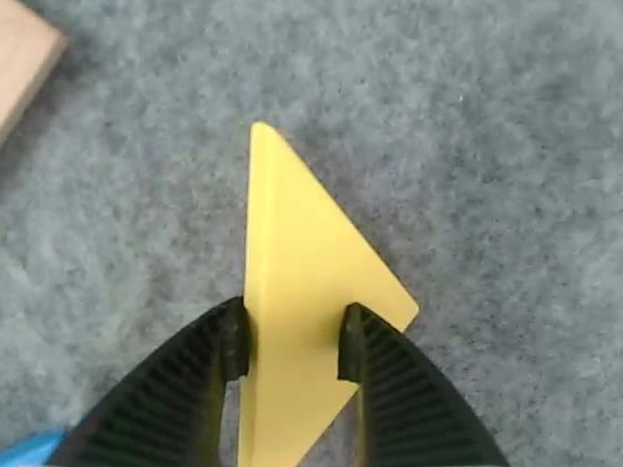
The surface at <344, 421> lies at roughly 13.8 centimeters from the camera.
From the lens, the surface at <9, 156> is about 10.6 centimeters away.
Along the camera's viewing axis, the surface at <154, 219> is 11.5 centimeters out.
The surface at <558, 139> is at a depth of 13.1 centimeters.
From where the picture was taken, the surface at <563, 381> is about 15.1 centimeters away.
The surface at <154, 219> and the surface at <9, 156> sit about 3.1 centimeters from each other.
